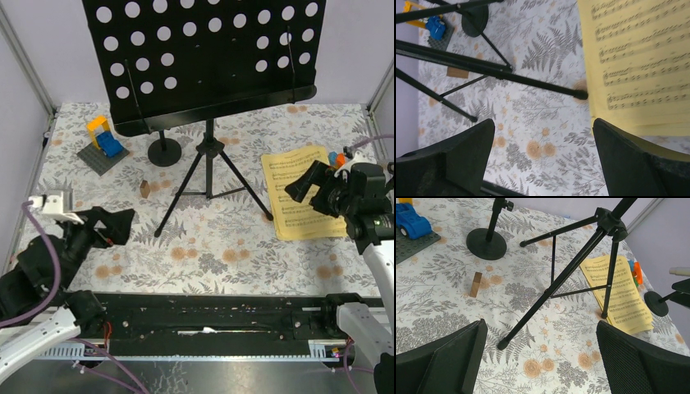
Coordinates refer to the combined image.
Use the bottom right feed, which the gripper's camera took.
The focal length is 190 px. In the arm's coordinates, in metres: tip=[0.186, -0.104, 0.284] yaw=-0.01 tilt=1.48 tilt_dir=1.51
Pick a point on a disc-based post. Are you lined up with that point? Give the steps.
Disc-based post: pixel (486, 243)
Where the gripper would land if lowered vertically: (481, 383)
Gap right in the image ≈ -0.051 m, ignoring height (the point only appears right of the landing spot because of the viewpoint)
Gap up in the image ≈ 0.350 m
Image right, in the arm's axes = (cos(yaw), sin(yaw)) = (cos(-0.01), sin(-0.01)) = (1.000, -0.010)
Image up, in the arm's axes = (-sin(yaw), cos(yaw)) = (0.010, 1.000)
Move = gap right * image right + gap up * image up = -0.051 * (1.000, -0.010) + 0.350 * (0.010, 1.000) = (-0.048, 0.351) m
Target = tip + move = (0.186, -0.104) + (-0.048, 0.351) = (0.138, 0.247) m
Length of the move = sqrt((-0.048)^2 + 0.351^2) = 0.354 m
Lined up (within 0.02 m)? 0.354 >= 0.02, so no
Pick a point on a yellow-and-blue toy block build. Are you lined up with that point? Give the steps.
Yellow-and-blue toy block build: pixel (415, 225)
Where the gripper would land if lowered vertically: (481, 383)
Gap right in the image ≈ -0.209 m
Gap up in the image ≈ 0.306 m
Image right, in the arm's axes = (cos(yaw), sin(yaw)) = (cos(-0.01), sin(-0.01)) = (1.000, -0.010)
Image up, in the arm's axes = (-sin(yaw), cos(yaw)) = (0.010, 1.000)
Move = gap right * image right + gap up * image up = -0.209 * (1.000, -0.010) + 0.306 * (0.010, 1.000) = (-0.206, 0.308) m
Target = tip + move = (0.186, -0.104) + (-0.206, 0.308) = (-0.020, 0.204) m
Length of the move = sqrt((-0.206)^2 + 0.308^2) = 0.371 m
Lined up (within 0.02 m)? 0.371 >= 0.02, so no
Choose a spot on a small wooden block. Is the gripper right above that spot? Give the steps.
Small wooden block: pixel (475, 284)
Where the gripper would land if lowered vertically: (481, 383)
Gap right in the image ≈ -0.054 m
Gap up in the image ≈ 0.183 m
Image right, in the arm's axes = (cos(yaw), sin(yaw)) = (cos(-0.01), sin(-0.01)) = (1.000, -0.010)
Image up, in the arm's axes = (-sin(yaw), cos(yaw)) = (0.010, 1.000)
Move = gap right * image right + gap up * image up = -0.054 * (1.000, -0.010) + 0.183 * (0.010, 1.000) = (-0.052, 0.184) m
Target = tip + move = (0.186, -0.104) + (-0.052, 0.184) = (0.134, 0.080) m
Length of the move = sqrt((-0.052)^2 + 0.184^2) = 0.191 m
Lined up (within 0.02 m)? 0.191 >= 0.02, so no
